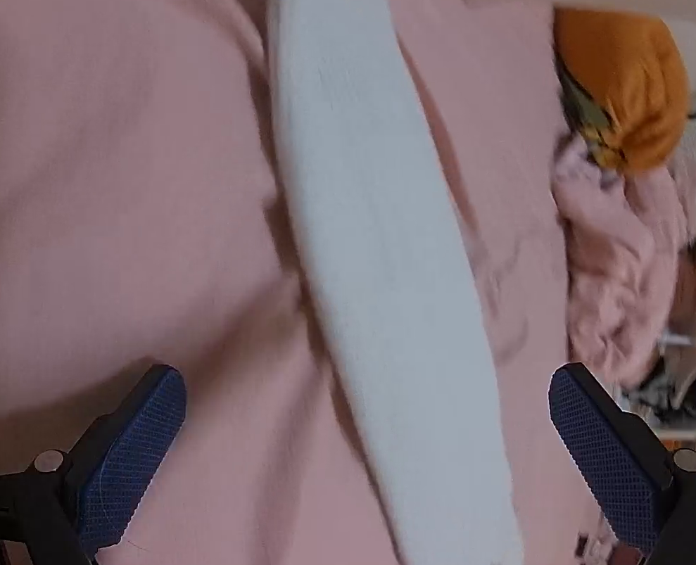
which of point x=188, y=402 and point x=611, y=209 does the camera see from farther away point x=611, y=209
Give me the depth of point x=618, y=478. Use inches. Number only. 2.8
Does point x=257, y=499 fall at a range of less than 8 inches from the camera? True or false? True
